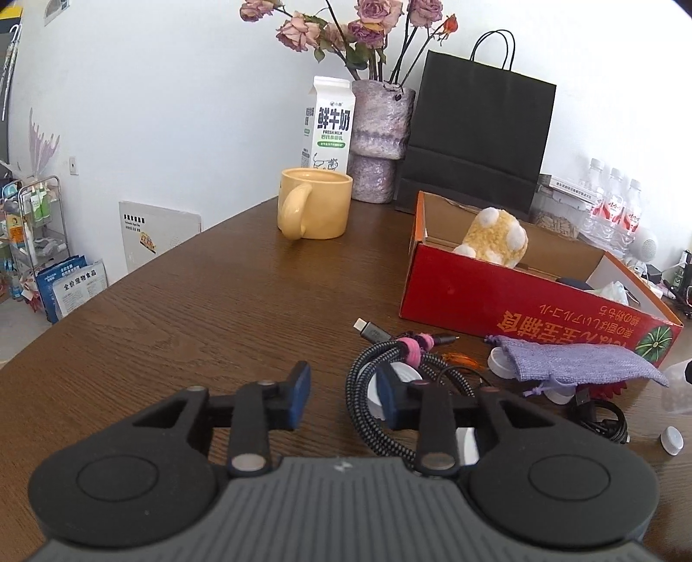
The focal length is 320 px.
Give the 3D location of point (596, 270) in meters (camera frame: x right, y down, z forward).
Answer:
(0.410, -0.030, 0.407)

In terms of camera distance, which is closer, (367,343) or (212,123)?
(367,343)

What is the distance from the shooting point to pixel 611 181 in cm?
50.8

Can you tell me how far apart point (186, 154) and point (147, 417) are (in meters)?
0.946

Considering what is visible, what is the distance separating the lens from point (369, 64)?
49.3cm

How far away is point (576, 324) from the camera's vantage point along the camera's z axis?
0.235 m

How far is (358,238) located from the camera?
44.2cm

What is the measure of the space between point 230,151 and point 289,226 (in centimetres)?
56.3

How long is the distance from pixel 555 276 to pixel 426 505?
51.0 centimetres

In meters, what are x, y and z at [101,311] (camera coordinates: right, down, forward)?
(-0.210, 0.020, 0.221)

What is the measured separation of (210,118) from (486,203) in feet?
2.380

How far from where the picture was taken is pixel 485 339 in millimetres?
262

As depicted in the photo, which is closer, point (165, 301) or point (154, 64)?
point (165, 301)

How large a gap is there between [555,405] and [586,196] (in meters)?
0.424

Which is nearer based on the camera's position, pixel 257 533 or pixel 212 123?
pixel 257 533

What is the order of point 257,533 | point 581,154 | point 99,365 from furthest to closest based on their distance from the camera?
point 581,154 > point 99,365 > point 257,533

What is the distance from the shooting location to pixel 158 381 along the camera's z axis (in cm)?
17.8

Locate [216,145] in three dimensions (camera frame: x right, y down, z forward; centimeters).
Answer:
(-34.8, -39.1, 77.1)

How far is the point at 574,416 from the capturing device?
18.5cm

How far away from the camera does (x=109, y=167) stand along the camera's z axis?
0.914 metres

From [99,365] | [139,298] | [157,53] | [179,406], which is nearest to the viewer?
[179,406]

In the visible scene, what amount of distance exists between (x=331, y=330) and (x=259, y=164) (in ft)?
2.139

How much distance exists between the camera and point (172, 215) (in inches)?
35.91
